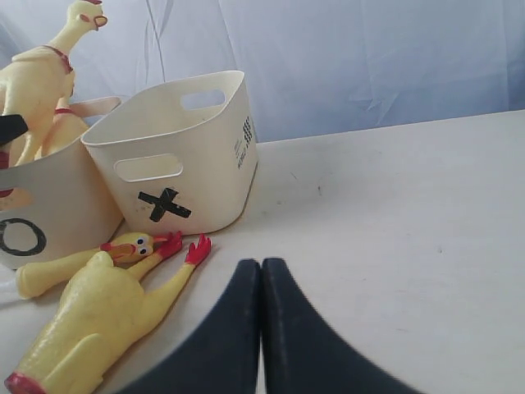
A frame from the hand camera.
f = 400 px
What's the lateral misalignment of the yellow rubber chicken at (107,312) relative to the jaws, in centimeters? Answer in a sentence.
Compared with the fingertips, the yellow rubber chicken at (107,312) sits off to the side by 12.5 centimeters left.
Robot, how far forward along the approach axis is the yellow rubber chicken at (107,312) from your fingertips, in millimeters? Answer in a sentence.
The remaining forward travel before the fingers are even with the yellow rubber chicken at (107,312) is 178 millimeters.
